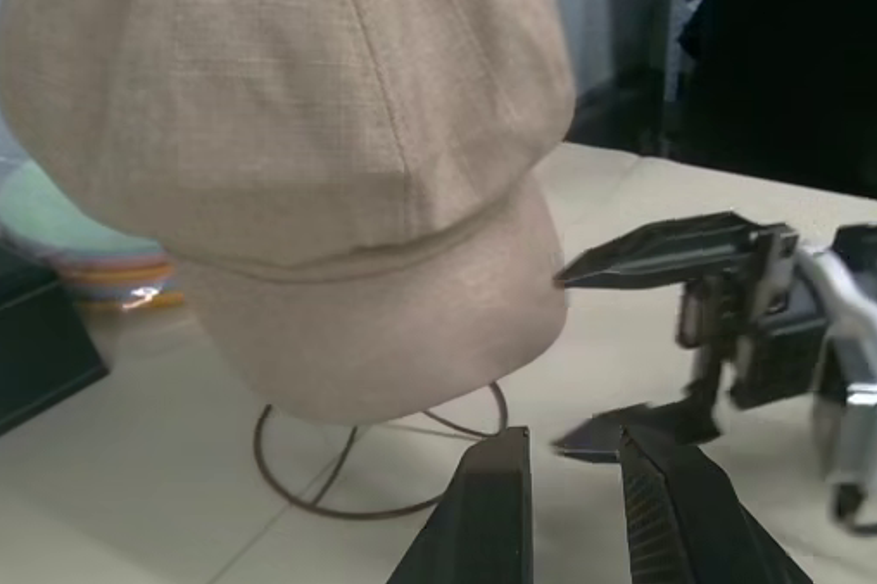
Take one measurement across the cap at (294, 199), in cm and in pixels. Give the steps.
Physical span ≈ 18.0 cm
Edge pixels: (73, 199), (544, 199)
Span in the image = 544 - 73 = 471 px
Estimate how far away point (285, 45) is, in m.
0.188
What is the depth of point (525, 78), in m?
0.222
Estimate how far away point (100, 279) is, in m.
0.512
